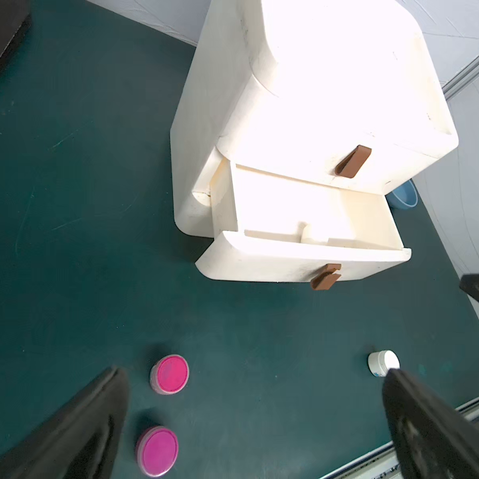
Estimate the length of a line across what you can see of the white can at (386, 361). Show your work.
Real size ~ 4.7 cm
Edges: (369, 367), (397, 358)
Size in pixels = sqrt((397 - 369)**2 + (367 - 358)**2) = 29 px
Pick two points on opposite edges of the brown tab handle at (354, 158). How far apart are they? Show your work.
Real size ~ 3.6 cm
Edges: (342, 176), (363, 146)
Size in pixels = sqrt((363 - 342)**2 + (176 - 146)**2) = 37 px
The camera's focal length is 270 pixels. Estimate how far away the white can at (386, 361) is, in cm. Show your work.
Distance from the camera = focal length * real size / size in pixels = 270 * 4.7 / 29 = 43.8 cm
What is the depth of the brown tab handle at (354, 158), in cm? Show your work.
Distance from the camera = focal length * real size / size in pixels = 270 * 3.6 / 37 = 26.3 cm
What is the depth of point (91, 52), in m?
0.420
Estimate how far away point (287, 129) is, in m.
0.232
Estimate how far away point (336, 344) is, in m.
0.411
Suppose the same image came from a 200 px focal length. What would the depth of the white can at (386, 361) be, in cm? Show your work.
Distance from the camera = focal length * real size / size in pixels = 200 * 4.7 / 29 = 32.4 cm
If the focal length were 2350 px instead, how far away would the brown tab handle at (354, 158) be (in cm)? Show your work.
Distance from the camera = focal length * real size / size in pixels = 2350 * 3.6 / 37 = 228.6 cm
